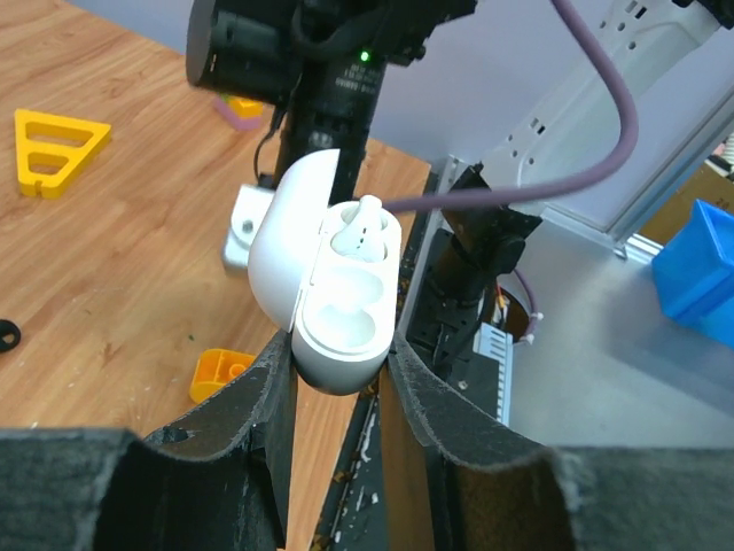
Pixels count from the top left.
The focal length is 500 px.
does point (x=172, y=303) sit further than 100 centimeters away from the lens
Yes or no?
No
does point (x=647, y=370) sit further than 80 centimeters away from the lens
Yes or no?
No
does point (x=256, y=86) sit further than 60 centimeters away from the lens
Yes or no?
No
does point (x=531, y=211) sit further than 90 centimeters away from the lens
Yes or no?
No
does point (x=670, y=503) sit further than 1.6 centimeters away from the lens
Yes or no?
Yes
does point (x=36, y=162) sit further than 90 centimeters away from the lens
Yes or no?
No
